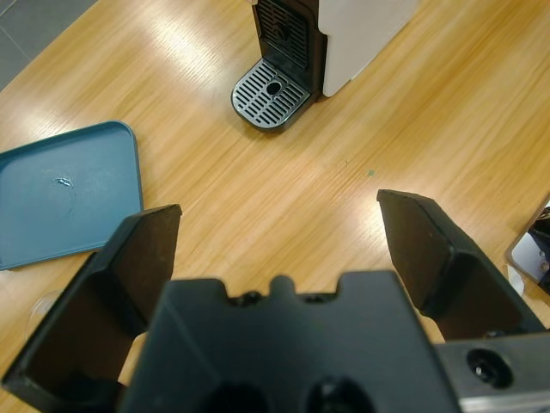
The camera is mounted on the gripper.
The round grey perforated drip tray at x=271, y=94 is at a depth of 314 millimetres.
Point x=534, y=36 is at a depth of 325 millimetres.
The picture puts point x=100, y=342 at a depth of 72 millimetres.
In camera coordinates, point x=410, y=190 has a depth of 302 millimetres.
